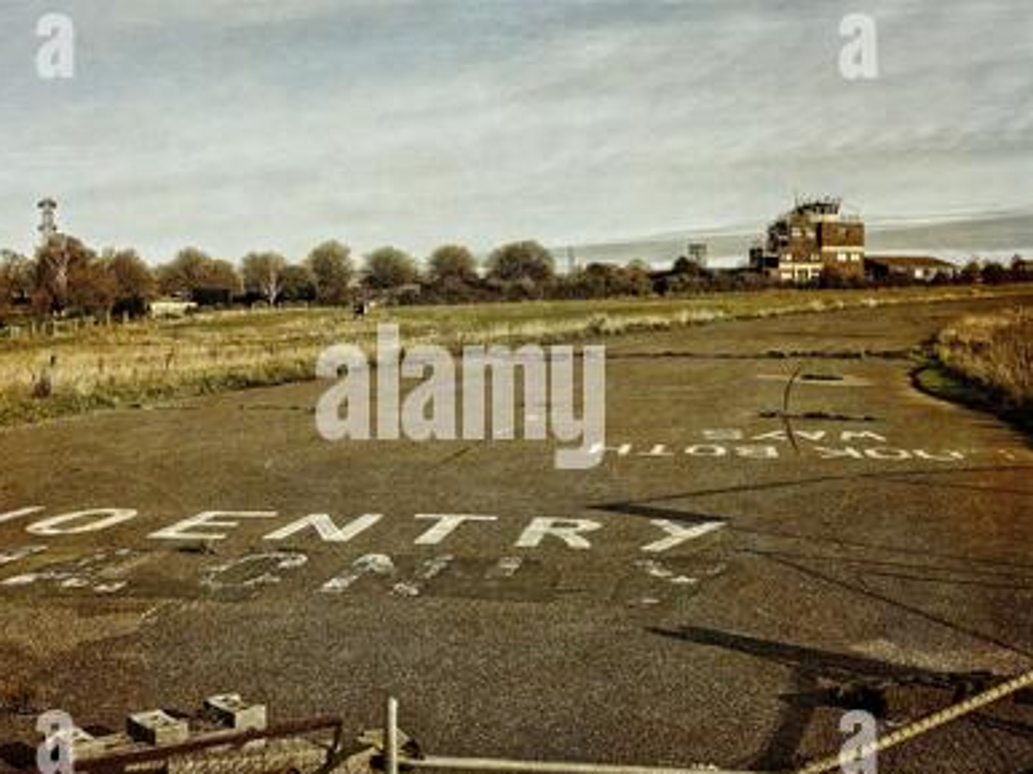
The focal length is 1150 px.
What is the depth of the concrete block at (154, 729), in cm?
565.0
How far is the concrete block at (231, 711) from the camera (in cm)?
585.9
